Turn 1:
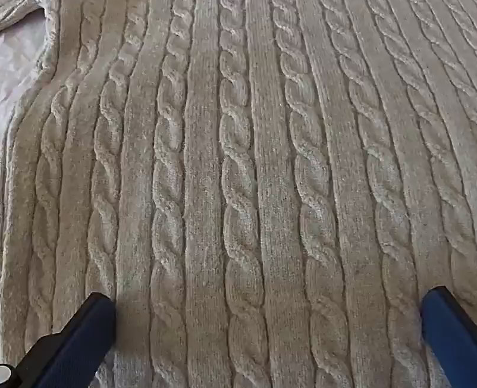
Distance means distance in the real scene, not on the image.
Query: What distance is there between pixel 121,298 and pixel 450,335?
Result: 3.9 inches
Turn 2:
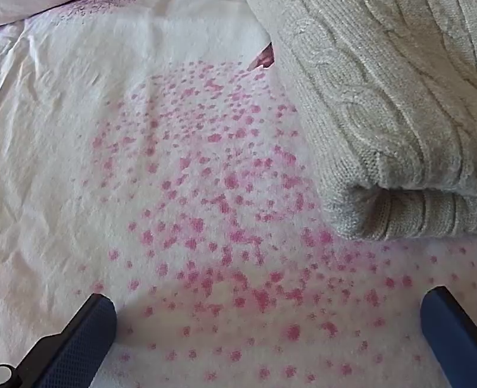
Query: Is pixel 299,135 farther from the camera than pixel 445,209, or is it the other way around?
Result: pixel 299,135
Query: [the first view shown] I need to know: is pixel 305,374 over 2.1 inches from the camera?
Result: yes
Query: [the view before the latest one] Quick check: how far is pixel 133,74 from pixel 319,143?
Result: 3.2 inches
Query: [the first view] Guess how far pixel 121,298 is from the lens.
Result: 4.3 inches
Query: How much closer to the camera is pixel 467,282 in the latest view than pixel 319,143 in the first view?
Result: 1.0 inches
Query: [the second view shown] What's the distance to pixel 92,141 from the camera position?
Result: 6.3 inches
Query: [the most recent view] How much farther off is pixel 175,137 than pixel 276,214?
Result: 1.1 inches
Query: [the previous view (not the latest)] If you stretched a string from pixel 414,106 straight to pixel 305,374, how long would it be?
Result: 4.3 inches
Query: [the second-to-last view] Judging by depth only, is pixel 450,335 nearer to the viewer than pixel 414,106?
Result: yes
